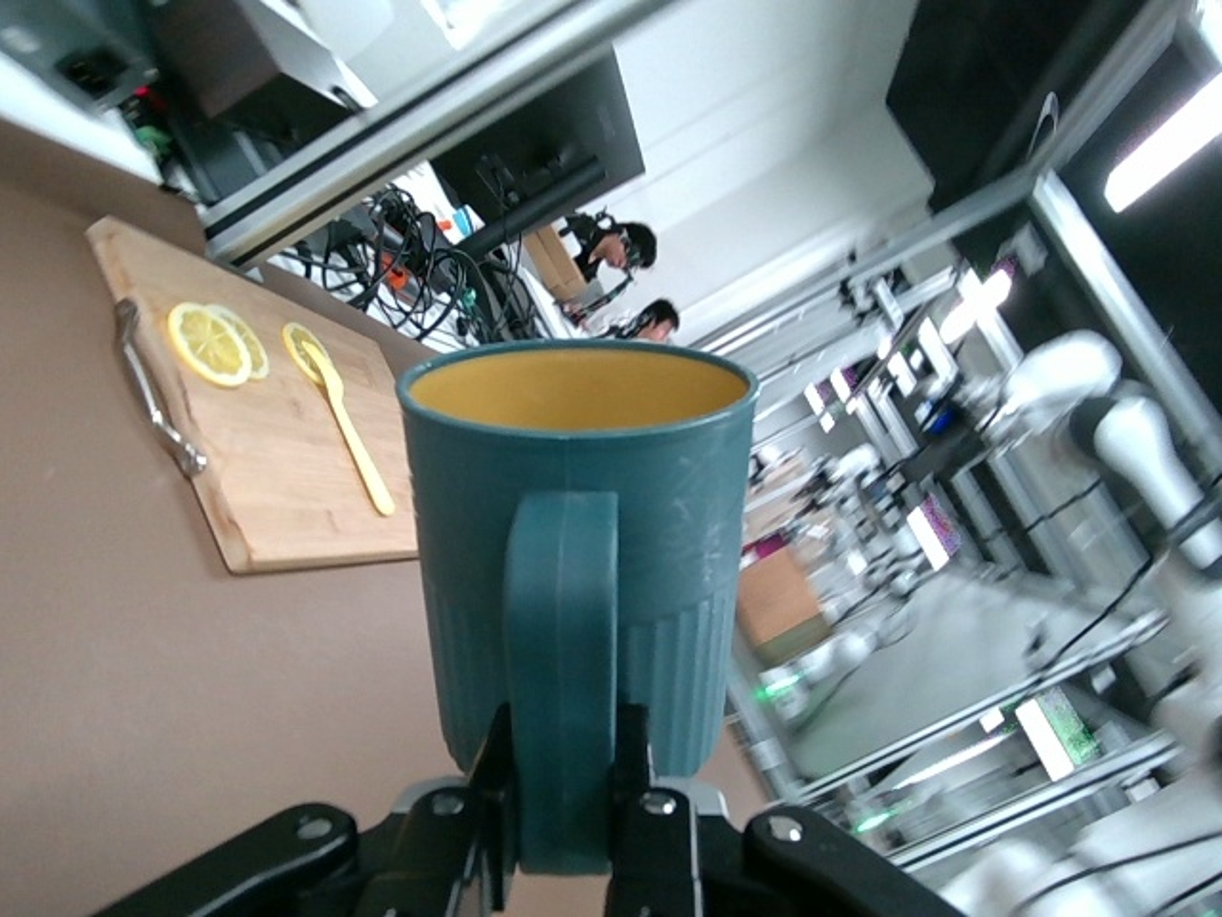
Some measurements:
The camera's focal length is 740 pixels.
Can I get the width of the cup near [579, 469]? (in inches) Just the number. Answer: 2.5
